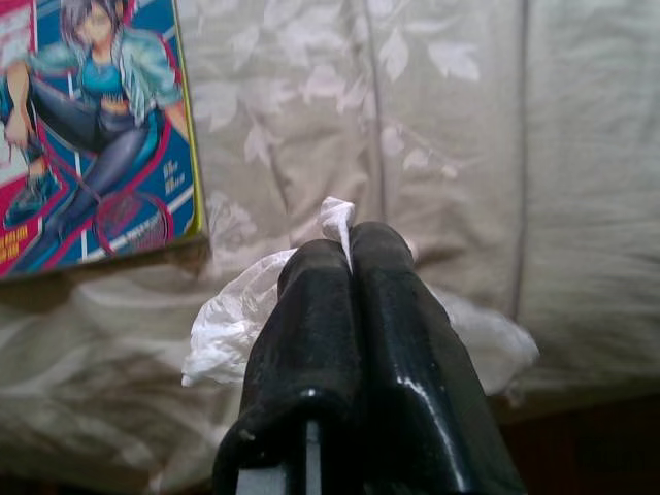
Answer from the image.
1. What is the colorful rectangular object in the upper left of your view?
It looks like a book or magazine with an illustrated cover.
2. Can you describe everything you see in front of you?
My black gripper fingers are closed around part of a crumpled, thin white item that looks like tissue or plastic. Below it is a beige fabric surface with pale leaf shapes, and a brightly illustrated book or magazine lies at the upper left. A dark area shows past the fabric's edge at the lower right.
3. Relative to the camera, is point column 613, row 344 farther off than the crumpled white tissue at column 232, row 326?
yep
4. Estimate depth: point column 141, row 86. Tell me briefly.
Its depth is about 26.5 cm.
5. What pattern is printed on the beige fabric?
It has a pattern of pale leaves.
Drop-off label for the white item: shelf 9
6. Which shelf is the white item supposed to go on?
Shelf 9
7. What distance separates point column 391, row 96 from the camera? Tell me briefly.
Maybe 28.4 cm.
